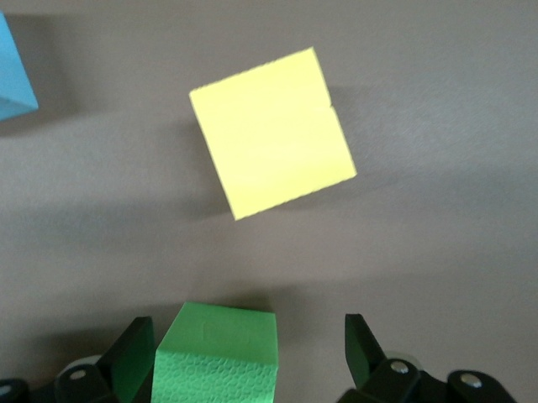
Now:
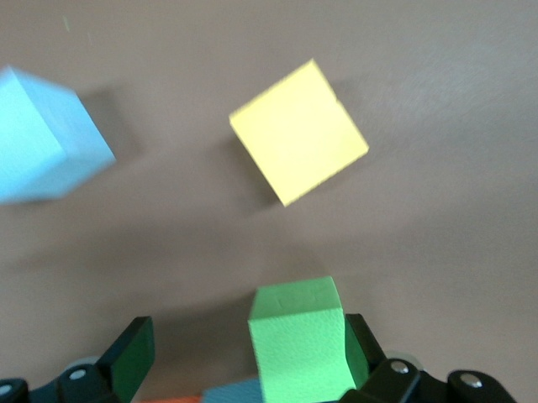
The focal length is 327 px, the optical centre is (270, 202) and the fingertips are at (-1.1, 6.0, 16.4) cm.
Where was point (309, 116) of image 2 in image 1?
[292, 115]
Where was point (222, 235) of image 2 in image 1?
[154, 236]
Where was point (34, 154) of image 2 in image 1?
out of view
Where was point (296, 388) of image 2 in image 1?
out of view
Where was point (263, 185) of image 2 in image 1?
[216, 188]
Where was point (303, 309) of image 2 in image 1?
[230, 351]
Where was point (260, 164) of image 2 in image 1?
[216, 160]
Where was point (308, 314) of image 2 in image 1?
[235, 361]
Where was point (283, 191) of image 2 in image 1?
[238, 200]
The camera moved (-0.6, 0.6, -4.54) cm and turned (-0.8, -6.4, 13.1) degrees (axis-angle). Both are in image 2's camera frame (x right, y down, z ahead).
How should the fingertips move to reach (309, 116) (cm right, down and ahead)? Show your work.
Same point in image 1: (292, 115)
Lens distortion: small
Without the rotation = (292, 115) rotated by (0.8, 6.4, -13.1) degrees = (308, 102)
Disparity in y = 102 − 116 = -14 px
Pixels from centre = 102 − 202 = -100 px
Depth = (focal length × move down − pixels from centre × move ahead) ÷ disparity = (327 × 0.6 − (-100) × (-4.54)) ÷ (-14) = (196.2 − 454) ÷ (-14) = -257.8 ÷ (-14) = 18.4 cm
Right of the camera = (x − centre x) × depth ÷ focal length = (309 − 270) × 18.4 ÷ 327 = 2.2 cm
Down from the camera = (y − centre y) × depth ÷ focal length = (116 − 202) × 18.4 ÷ 327 = -4.8 cm
From the fingertips = (right, down, depth) − fingertips = (2.2, -4.8, 18.4) − (-1.1, 6.0, 16.4) = (3.3, -10.8, 2.0) cm
Would the fingertips close on that exact spot? no
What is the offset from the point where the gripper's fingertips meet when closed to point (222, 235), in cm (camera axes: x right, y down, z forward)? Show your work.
Same point in image 1: (154, 236)
Lens distortion: small
Without the rotation = (154, 236) rotated by (0.8, 6.4, -13.1) degrees = (203, 251)
Disparity in x = 203 − 222 = -19 px
Pixels from centre = 203 − 270 = -67 px
Depth = (focal length × move right − pixels from centre × move ahead) ÷ disparity = (327 × (-0.6) − (-67) × (-4.54)) ÷ (-19) = (-196.2 − 304.18) ÷ (-19) = -500.38 ÷ (-19) = 26.3 cm
Right of the camera = (x − centre x) × depth ÷ focal length = (222 − 270) × 26.3 ÷ 327 = -3.9 cm
Down from the camera = (y − centre y) × depth ÷ focal length = (235 − 202) × 26.3 ÷ 327 = 2.7 cm
From the fingertips = (right, down, depth) − fingertips = (-3.9, 2.7, 26.3) − (-1.1, 6.0, 16.4) = (-2.8, -3.3, 9.9) cm
Would the fingertips close on that exact spot? no
